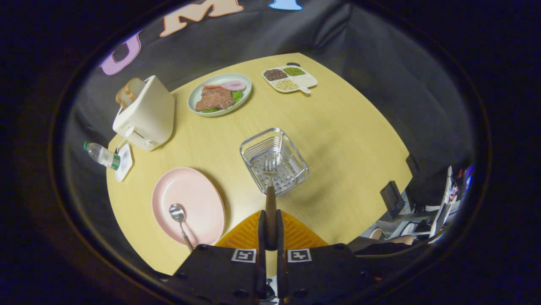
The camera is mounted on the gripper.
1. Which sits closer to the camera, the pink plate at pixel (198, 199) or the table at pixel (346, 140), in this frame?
The pink plate.
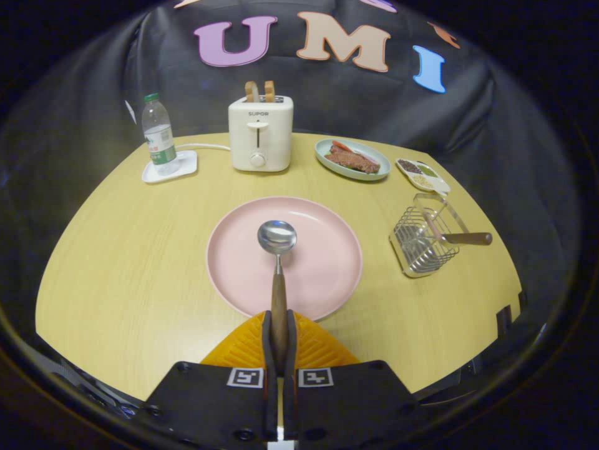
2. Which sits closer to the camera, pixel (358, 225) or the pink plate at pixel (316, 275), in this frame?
The pink plate at pixel (316, 275).
